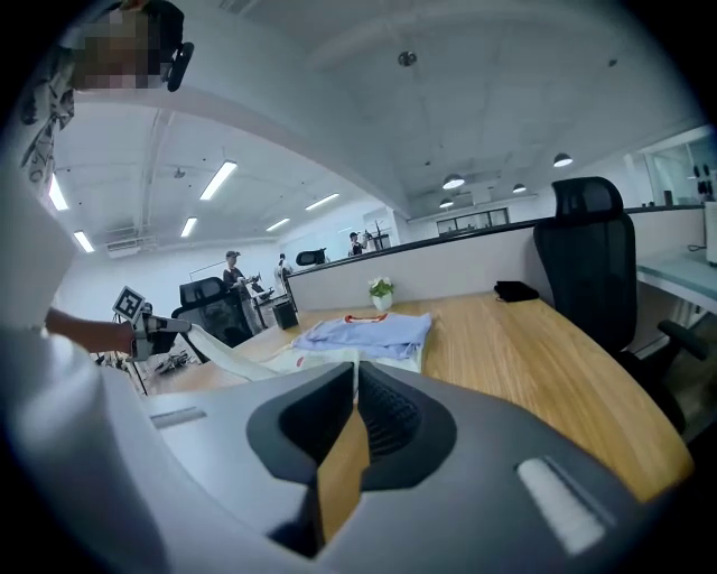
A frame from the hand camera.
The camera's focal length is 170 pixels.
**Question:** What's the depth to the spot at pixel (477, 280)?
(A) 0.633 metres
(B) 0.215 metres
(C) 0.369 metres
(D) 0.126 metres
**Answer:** A

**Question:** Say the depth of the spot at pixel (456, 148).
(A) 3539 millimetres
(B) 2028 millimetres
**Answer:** A

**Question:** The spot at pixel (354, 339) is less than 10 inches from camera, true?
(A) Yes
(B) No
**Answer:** B

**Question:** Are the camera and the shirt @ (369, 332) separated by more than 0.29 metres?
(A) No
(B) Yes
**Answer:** B

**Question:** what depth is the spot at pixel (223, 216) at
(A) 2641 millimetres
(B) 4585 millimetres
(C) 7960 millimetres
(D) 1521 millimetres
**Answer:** B

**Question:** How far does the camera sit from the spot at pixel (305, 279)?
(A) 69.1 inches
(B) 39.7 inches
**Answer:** B

